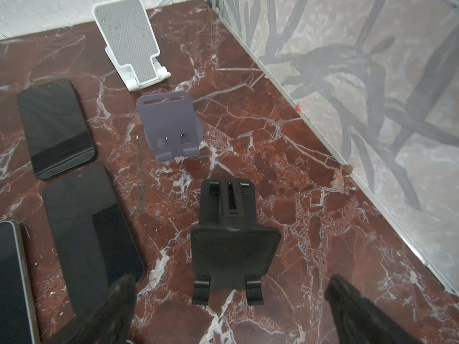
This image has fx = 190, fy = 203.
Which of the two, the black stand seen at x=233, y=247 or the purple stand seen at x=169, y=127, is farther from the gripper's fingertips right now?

purple stand

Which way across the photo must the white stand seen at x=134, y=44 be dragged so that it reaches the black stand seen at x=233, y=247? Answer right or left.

right

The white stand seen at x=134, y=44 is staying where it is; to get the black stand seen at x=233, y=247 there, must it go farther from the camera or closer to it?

farther

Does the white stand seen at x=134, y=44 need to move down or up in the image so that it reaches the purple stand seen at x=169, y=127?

down

